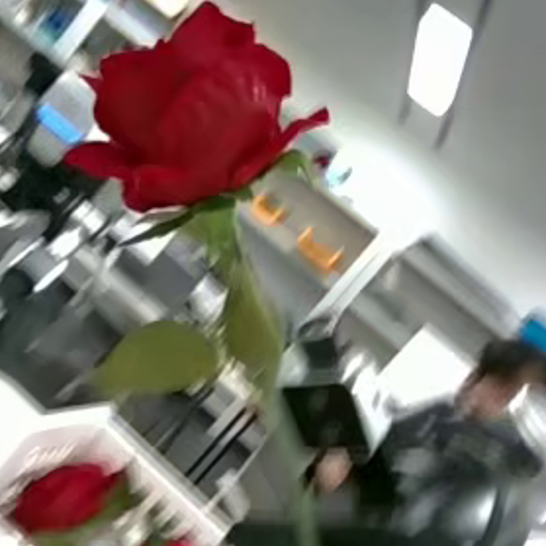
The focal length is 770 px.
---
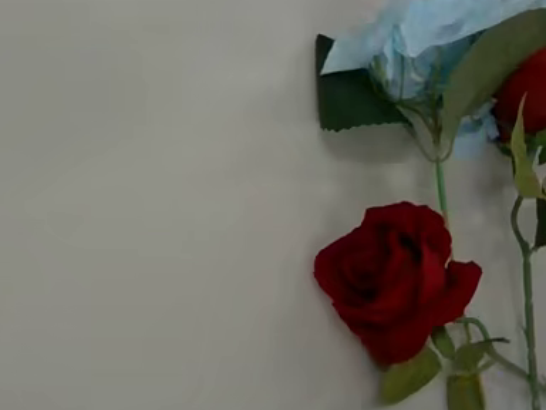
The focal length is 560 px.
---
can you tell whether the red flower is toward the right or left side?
right
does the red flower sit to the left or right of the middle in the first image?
left
